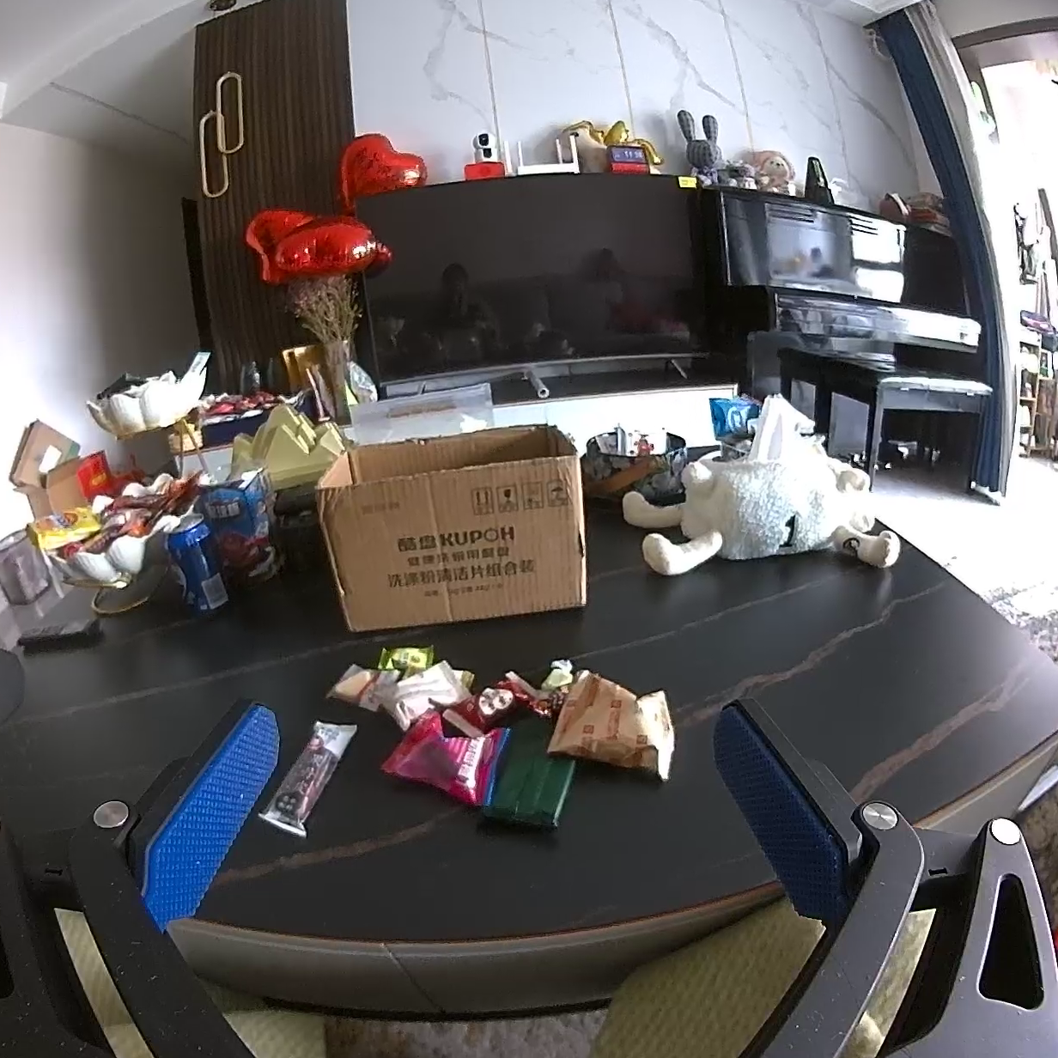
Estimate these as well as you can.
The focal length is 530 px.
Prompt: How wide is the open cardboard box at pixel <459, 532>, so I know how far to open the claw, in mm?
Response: Around 231 millimetres across.

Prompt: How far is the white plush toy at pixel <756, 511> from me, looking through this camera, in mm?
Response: Looks like 518 millimetres.

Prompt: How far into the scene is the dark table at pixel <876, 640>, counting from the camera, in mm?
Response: Roughly 391 millimetres.

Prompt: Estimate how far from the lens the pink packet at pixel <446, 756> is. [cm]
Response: Somewhere near 32.3 centimetres.

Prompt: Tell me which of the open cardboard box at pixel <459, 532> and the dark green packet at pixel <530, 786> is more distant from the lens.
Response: The farther one is the open cardboard box.

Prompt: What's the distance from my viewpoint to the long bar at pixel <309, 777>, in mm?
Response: I'd say 326 millimetres.

